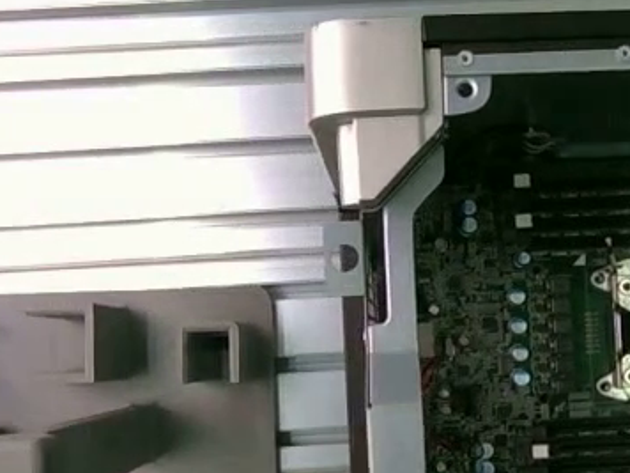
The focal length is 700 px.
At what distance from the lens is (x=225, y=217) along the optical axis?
0.40 m

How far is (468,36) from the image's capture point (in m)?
0.22

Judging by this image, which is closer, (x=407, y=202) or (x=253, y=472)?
(x=407, y=202)

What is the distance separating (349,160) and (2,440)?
0.492 ft

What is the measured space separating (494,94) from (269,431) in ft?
0.72

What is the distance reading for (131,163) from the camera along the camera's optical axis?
405mm

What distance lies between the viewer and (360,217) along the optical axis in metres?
0.23

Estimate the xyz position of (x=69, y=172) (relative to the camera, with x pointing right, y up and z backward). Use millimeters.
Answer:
(-132, 33, -408)

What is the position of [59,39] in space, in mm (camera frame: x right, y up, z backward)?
(-138, 106, -420)

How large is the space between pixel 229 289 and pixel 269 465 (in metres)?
0.10

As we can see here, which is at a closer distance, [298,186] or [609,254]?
[609,254]

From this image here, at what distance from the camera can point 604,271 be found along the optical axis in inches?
13.74

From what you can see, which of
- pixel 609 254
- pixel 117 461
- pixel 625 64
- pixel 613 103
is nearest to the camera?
pixel 625 64

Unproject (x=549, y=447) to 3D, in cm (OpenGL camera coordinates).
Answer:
(11.8, -10.6, -33.4)

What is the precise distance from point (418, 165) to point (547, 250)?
0.15 meters

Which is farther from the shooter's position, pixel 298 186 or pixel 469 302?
pixel 298 186

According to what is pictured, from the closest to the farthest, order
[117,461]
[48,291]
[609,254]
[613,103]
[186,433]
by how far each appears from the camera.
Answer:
[613,103] < [117,461] < [609,254] < [186,433] < [48,291]

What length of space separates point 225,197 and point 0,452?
190 millimetres

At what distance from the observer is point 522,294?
13.58 inches

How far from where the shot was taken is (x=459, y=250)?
0.36 metres

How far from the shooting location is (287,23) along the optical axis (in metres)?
0.41

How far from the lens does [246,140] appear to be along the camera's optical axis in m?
0.40

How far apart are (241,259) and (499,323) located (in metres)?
0.14
